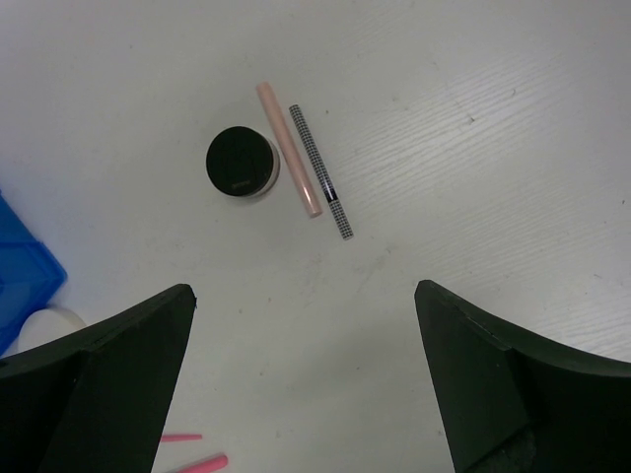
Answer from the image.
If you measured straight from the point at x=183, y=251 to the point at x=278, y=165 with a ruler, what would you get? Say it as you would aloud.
five inches
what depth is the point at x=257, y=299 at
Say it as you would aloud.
fifteen inches
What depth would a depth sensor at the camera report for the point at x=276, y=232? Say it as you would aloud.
fourteen inches
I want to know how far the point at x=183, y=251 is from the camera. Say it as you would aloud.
fifteen inches
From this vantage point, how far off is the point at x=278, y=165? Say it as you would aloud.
fourteen inches
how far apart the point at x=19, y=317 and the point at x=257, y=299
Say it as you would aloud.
eleven inches
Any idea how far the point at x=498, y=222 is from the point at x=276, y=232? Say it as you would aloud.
eight inches
